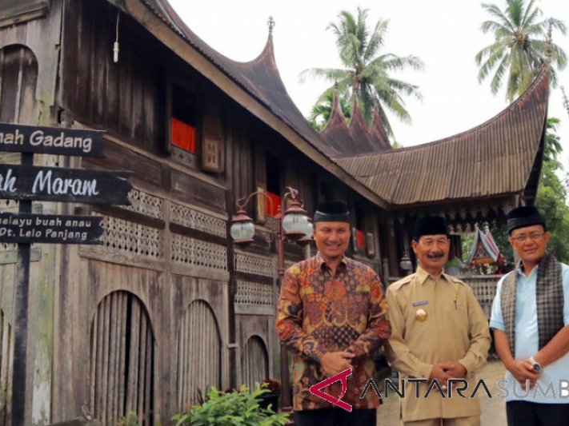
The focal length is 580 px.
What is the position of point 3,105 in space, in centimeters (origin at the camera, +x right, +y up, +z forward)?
(-290, 111, 599)

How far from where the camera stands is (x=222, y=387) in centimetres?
810

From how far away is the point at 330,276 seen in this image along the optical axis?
327 centimetres

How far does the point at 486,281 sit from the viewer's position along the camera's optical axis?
48.4 ft

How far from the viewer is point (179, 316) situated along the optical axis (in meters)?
7.16

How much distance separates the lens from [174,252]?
7.23 metres

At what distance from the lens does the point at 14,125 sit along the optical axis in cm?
394

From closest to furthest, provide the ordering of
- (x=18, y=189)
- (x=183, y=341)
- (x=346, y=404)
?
(x=346, y=404)
(x=18, y=189)
(x=183, y=341)

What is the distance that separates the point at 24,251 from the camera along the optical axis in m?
3.89

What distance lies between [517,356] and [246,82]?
37.1 ft

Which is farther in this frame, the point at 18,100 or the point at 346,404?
the point at 18,100

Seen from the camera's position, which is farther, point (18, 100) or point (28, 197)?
point (18, 100)

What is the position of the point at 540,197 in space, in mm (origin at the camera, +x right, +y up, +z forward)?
(11870, 705, 27270)

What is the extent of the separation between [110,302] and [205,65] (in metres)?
3.03

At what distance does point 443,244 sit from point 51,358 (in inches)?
144

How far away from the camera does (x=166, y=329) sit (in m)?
6.84

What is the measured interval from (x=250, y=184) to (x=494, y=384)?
5.93 metres

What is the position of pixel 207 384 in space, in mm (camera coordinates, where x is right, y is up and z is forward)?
(-1017, -2275, 7708)

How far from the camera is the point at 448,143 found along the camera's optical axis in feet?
56.5

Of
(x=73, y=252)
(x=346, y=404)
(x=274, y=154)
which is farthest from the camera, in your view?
(x=274, y=154)

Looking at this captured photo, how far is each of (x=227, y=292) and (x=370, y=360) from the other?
214 inches

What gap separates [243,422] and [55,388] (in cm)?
171

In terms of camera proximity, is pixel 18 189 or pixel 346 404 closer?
pixel 346 404
